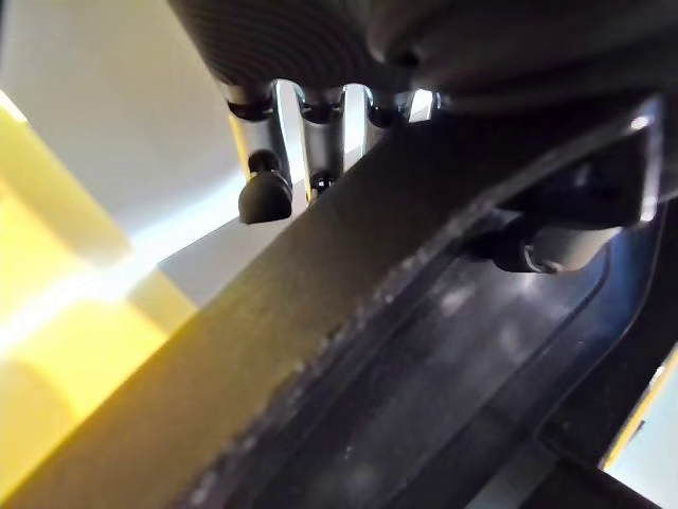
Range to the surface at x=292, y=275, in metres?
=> It's roughly 0.060 m from the lens.
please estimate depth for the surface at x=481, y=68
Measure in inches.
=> Roughly 1.9 in from the viewpoint.
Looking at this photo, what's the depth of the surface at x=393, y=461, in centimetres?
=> 13.1 cm, roughly.
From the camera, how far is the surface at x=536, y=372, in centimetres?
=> It's about 15.0 cm away.
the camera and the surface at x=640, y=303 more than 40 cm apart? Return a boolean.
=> false
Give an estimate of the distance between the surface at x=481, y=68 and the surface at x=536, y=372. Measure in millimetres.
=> Estimated: 143 mm.
